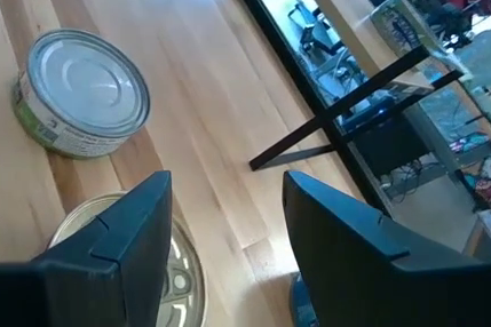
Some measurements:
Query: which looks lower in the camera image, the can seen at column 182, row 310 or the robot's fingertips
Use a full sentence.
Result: The can seen at column 182, row 310 is lower in the camera image.
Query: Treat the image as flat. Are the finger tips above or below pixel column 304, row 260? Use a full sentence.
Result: In the image, the finger tips are above pixel column 304, row 260.
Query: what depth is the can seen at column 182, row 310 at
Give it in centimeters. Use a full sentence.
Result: The can seen at column 182, row 310 lies at roughly 18.2 cm from the camera.
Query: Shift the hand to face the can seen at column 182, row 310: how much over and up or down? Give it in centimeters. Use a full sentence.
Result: In the plane at right angles to the fingers, the tool must move to align with the can seen at column 182, row 310 by 1.9 cm left and 9.6 cm down.
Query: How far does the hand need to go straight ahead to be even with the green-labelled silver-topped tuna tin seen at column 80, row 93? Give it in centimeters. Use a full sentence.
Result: The along-axis distance from the fingertips to the green-labelled silver-topped tuna tin seen at column 80, row 93 works out to 12.5 cm.
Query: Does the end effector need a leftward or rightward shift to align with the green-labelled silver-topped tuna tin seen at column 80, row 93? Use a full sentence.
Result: Aligning the TCP with the green-labelled silver-topped tuna tin seen at column 80, row 93 requires a shift to the left.
